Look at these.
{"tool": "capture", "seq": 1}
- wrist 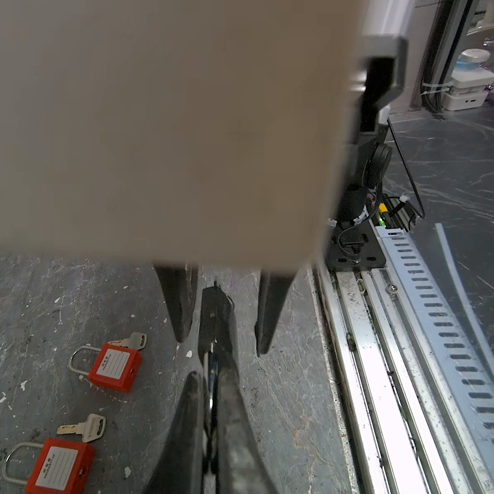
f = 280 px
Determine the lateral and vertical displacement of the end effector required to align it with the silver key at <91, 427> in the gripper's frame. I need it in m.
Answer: left 0.122, then down 0.208
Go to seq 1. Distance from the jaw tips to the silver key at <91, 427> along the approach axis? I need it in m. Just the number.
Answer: 0.112
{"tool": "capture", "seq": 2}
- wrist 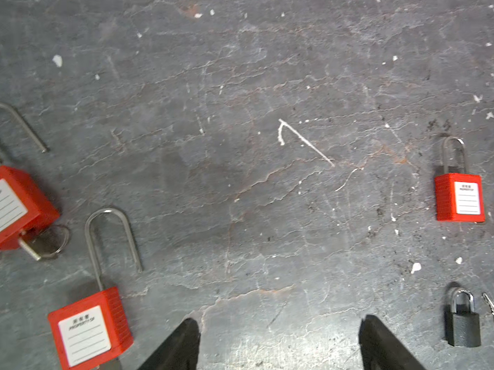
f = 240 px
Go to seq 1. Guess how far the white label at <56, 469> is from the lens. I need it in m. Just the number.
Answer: 0.251
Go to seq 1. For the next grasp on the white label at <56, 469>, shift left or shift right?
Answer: left
